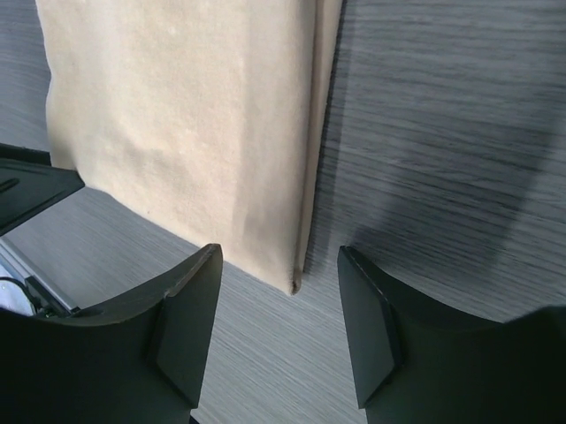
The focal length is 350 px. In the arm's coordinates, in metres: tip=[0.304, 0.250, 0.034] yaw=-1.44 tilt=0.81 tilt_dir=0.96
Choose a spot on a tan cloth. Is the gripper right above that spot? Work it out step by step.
Tan cloth: at (186, 103)
Spot straight below the gripper: (283, 250)
Error right in the picture ≈ -0.062 m
Error up in the picture ≈ 0.060 m
Picture right, in the arm's axes = (cos(yaw), sin(yaw)) = (cos(-1.44), sin(-1.44)) = (0.130, -0.991)
Picture up, in the arm's axes = (-sin(yaw), cos(yaw)) = (0.991, 0.130)
Move = error right × picture right + error up × picture up = -0.062 × (0.130, -0.991) + 0.060 × (0.991, 0.130) = (0.051, 0.069) m
New position = tip + move = (0.304, 0.250) + (0.051, 0.069) = (0.355, 0.319) m
Length of the move = √(0.051² + 0.069²) = 0.086 m
Lined up (within 0.02 m)? 0.086 ≥ 0.02, so no
